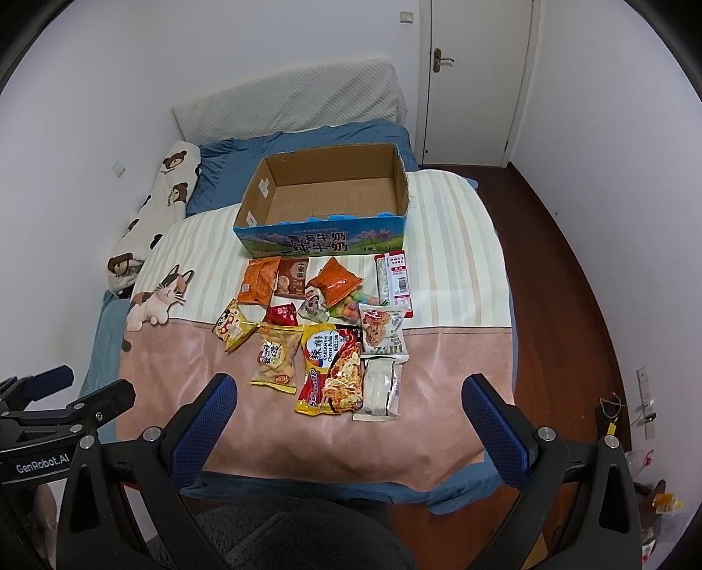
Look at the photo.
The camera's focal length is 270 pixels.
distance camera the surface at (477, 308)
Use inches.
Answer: It's roughly 19.0 inches from the lens.
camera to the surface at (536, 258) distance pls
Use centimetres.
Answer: The depth is 148.8 centimetres.
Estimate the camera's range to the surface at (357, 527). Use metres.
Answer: Close to 0.265 metres.
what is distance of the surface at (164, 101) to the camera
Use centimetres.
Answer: Looks like 114.1 centimetres.
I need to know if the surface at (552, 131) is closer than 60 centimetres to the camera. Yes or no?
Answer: no
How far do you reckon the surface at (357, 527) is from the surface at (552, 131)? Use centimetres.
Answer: Best guess: 232.0 centimetres.
